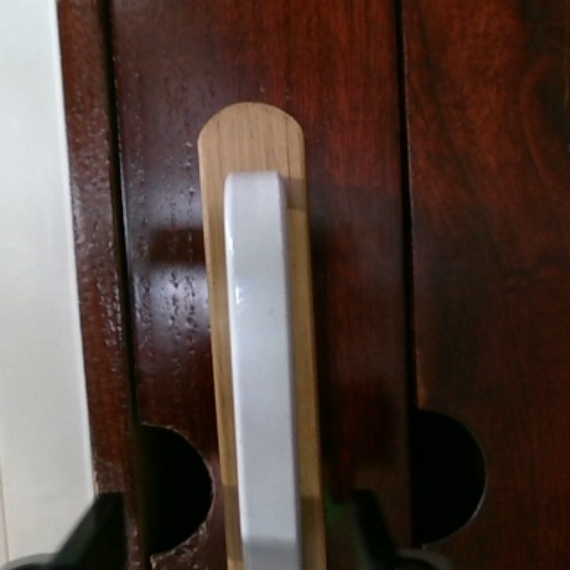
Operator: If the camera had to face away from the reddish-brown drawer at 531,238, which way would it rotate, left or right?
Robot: left
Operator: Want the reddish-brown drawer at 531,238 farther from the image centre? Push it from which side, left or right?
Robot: left
